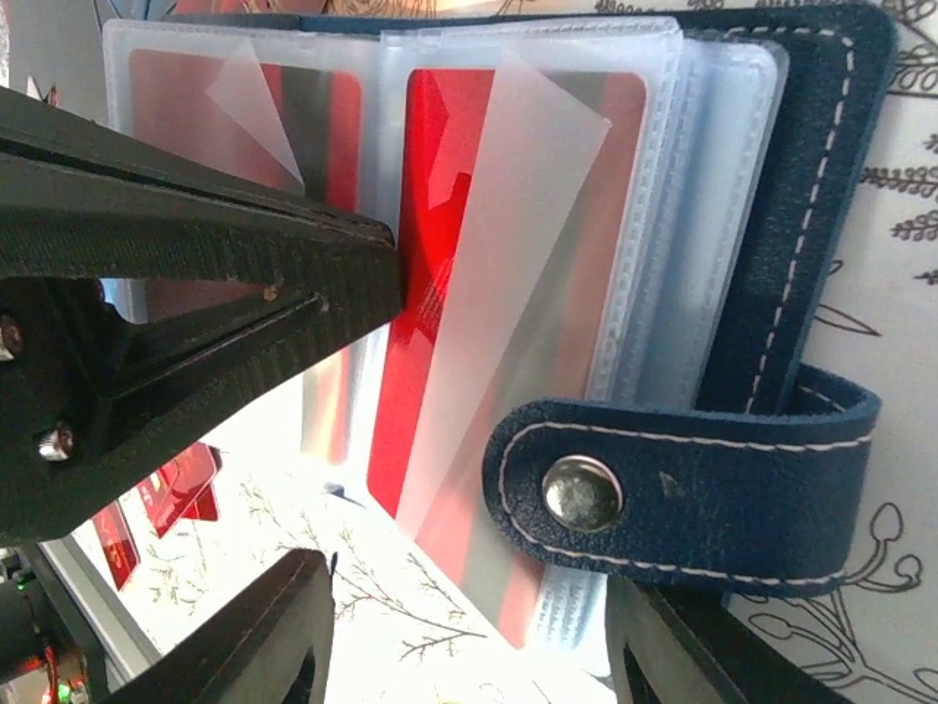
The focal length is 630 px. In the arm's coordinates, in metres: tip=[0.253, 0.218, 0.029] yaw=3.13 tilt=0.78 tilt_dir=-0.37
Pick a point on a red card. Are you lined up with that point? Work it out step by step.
Red card: at (122, 571)
Going straight down, the gripper lands at: (508, 563)
Error right in the picture ~ -0.267 m
Error up in the picture ~ -0.111 m
Picture right, in the arm's axes = (cos(yaw), sin(yaw)) = (cos(3.13), sin(3.13)) = (-1.000, 0.012)
Picture up, in the arm's axes = (-sin(yaw), cos(yaw)) = (-0.012, -1.000)
Move = error right * picture right + error up * picture up = -0.267 * (-1.000, 0.012) + (-0.111) * (-0.012, -1.000) = (0.268, 0.108) m
Goal = tip + move = (0.253, 0.218) + (0.268, 0.108) = (0.521, 0.326) m
Distance to move = sqrt(0.268**2 + 0.108**2) = 0.289 m
Lined up (within 0.02 m)? 0.289 >= 0.02, so no
